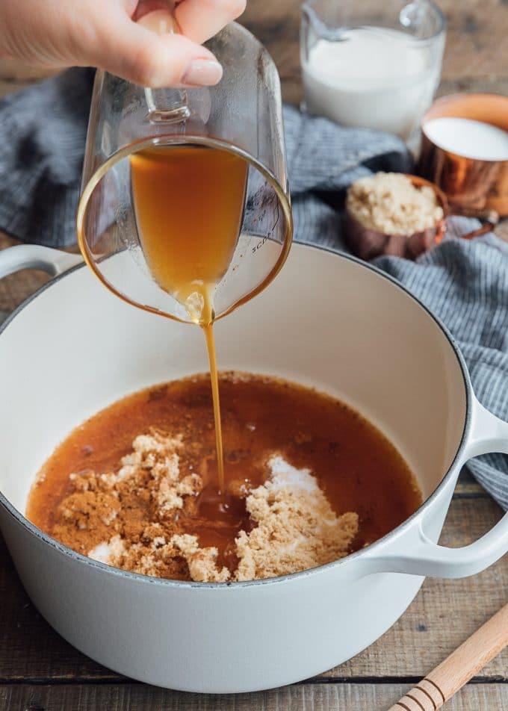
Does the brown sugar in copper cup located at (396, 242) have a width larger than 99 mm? No.
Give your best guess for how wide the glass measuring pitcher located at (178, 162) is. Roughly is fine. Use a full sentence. The width across the glass measuring pitcher located at (178, 162) works out to 85 mm.
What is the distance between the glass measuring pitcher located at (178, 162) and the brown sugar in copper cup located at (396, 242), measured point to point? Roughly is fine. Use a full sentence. The direct distance between the glass measuring pitcher located at (178, 162) and the brown sugar in copper cup located at (396, 242) works out to 227 mm.
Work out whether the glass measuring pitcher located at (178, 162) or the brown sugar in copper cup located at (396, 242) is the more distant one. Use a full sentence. Of the glass measuring pitcher located at (178, 162) and the brown sugar in copper cup located at (396, 242), the more remote from the camera is the brown sugar in copper cup.
